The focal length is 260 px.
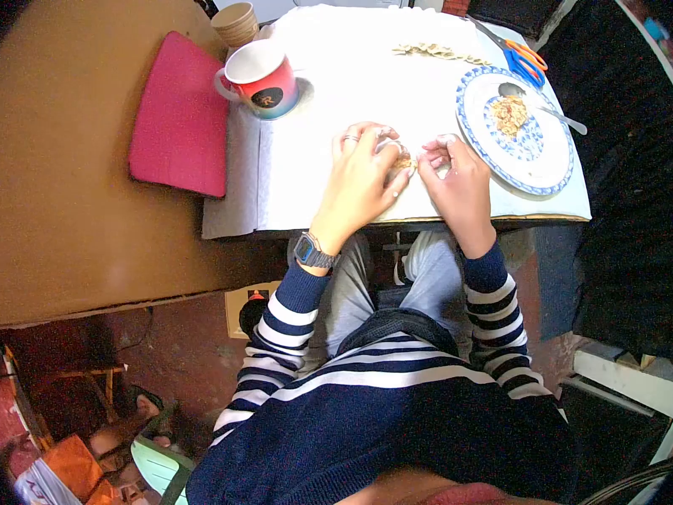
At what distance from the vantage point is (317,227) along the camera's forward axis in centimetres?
28.8

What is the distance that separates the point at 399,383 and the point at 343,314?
214 mm

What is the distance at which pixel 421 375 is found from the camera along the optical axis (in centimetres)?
24.1

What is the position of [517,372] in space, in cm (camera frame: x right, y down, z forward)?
(23.3, 15.2, 24.4)

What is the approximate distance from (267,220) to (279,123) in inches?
5.72

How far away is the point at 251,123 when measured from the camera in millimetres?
330

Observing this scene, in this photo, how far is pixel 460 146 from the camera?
0.23 meters

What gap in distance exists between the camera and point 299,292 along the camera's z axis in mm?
317

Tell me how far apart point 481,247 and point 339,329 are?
0.28 meters

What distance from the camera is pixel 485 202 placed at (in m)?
0.24

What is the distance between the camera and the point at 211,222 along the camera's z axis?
0.33 metres

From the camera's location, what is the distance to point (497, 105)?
29.0cm

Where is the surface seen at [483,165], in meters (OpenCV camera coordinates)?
(0.151, -0.089, 0.224)

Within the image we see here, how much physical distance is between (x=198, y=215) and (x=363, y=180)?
22.9 centimetres

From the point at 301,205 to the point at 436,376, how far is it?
256mm

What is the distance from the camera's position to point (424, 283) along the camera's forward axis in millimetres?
443

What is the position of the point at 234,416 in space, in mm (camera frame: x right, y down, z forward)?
(-111, 178, 222)

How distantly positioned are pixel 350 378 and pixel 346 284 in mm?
199
